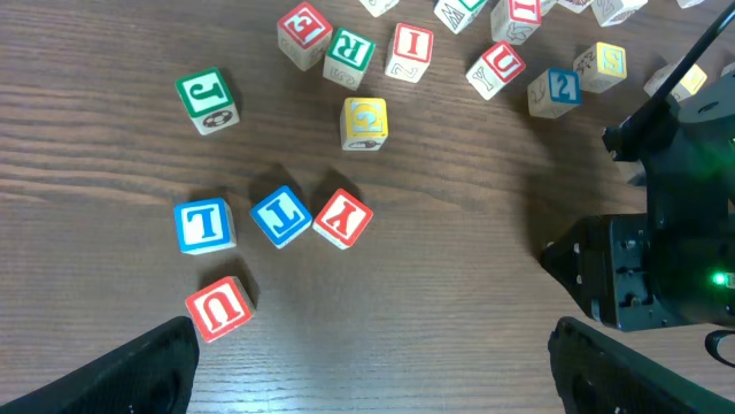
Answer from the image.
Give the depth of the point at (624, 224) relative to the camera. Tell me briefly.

Approximately 21.3 cm.

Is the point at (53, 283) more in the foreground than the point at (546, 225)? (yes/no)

yes

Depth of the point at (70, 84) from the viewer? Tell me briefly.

Looks like 26.2 cm.

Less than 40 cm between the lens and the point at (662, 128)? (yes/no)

yes

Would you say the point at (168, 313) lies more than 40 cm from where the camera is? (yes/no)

no

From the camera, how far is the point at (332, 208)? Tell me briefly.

I'd say 25.3 cm.

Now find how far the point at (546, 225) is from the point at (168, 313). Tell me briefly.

Roughly 29.9 cm.

